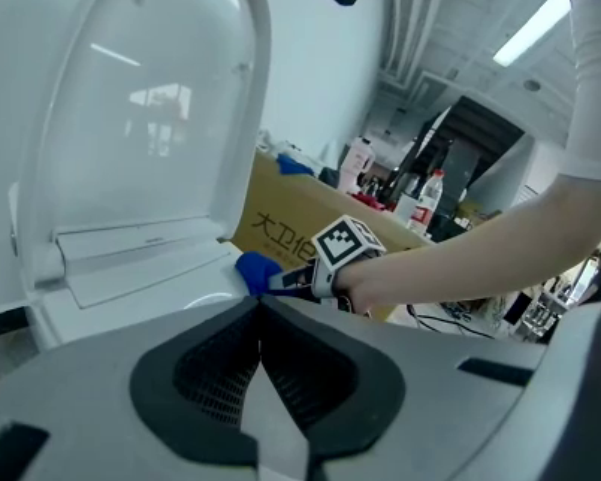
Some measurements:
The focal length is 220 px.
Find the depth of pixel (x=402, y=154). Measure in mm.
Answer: 4232
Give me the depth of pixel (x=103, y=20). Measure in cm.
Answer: 10.5
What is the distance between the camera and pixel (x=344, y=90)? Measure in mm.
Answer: 1726
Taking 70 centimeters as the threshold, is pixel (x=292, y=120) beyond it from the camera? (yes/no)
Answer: Yes
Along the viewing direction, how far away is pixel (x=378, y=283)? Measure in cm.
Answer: 30.3
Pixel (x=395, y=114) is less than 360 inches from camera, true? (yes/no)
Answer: Yes
